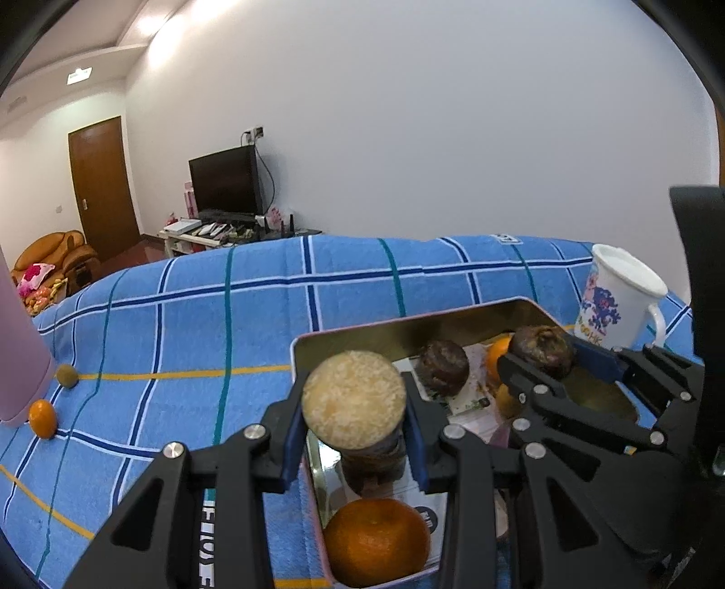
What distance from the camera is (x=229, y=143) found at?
1.533 meters

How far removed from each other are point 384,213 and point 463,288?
111.9cm

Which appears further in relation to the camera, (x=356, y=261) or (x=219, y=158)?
(x=219, y=158)

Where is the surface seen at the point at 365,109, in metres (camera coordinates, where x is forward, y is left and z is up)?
(1.033, -0.051, 0.924)

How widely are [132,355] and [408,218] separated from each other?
3.990 feet

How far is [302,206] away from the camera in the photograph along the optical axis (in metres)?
1.499

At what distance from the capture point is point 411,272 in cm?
25.1

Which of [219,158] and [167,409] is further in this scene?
[219,158]

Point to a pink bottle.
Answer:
(21, 354)

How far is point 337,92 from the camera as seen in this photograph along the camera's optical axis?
40.95 inches

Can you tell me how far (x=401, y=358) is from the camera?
214 millimetres

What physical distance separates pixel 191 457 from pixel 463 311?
0.196 m

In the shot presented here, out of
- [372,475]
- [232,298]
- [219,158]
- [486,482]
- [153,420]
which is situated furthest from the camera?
[219,158]

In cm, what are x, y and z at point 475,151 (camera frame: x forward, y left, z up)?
(90.8, -48.4, 64.1)

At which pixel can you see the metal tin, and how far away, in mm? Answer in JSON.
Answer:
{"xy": [363, 338], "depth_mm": 189}

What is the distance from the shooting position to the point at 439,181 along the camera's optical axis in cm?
105.8

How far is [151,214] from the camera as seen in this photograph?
2.768 m

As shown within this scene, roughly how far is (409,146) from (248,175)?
94.5 centimetres

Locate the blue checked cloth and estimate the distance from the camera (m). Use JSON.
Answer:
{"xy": [227, 308], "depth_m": 0.232}

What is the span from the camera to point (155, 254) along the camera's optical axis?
271.3 cm

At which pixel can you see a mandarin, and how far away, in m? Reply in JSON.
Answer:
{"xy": [376, 542], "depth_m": 0.077}
